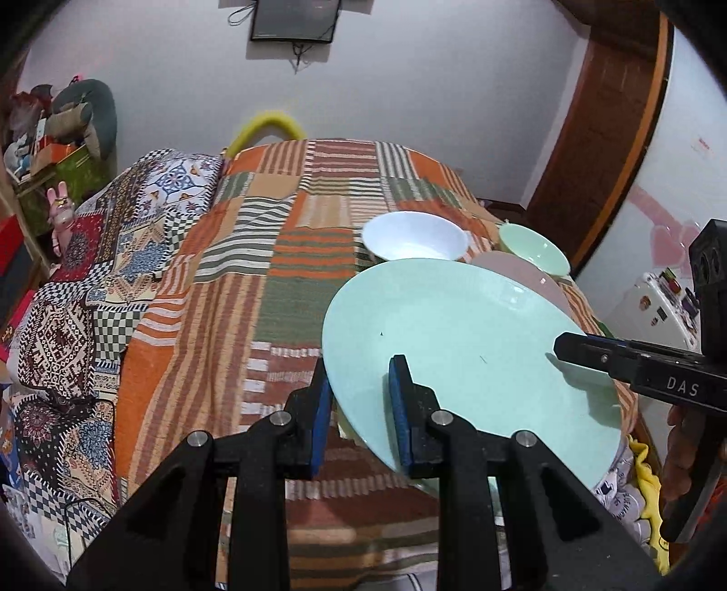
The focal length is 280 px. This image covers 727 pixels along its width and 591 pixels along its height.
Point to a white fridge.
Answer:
(654, 309)

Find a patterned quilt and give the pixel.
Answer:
(91,291)

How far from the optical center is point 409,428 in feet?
0.248

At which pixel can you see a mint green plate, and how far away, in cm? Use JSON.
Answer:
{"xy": [455, 328], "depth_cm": 15.8}

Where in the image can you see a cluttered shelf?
(41,150)

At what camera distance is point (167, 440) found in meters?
0.194

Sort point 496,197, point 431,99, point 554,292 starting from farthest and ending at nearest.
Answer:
point 496,197, point 431,99, point 554,292

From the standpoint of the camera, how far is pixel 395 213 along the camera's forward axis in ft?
1.357

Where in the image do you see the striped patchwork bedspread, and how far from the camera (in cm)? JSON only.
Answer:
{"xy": [282, 255], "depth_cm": 37.9}

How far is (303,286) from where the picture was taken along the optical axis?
13.59 inches

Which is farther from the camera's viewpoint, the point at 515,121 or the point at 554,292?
the point at 515,121

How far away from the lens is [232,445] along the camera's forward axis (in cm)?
6.8

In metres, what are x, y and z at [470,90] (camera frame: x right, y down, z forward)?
(0.664, -1.281, 1.321)

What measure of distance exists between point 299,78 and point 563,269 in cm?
141.1

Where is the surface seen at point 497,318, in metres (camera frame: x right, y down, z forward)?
(0.088, 0.016, 0.169)

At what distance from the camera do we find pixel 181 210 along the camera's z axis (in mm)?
511

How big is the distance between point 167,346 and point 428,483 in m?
0.345

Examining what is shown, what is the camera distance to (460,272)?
0.187 meters

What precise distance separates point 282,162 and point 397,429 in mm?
743

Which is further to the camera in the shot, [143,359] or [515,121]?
[515,121]

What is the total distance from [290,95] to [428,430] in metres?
1.538

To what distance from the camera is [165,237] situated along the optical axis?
0.464 metres
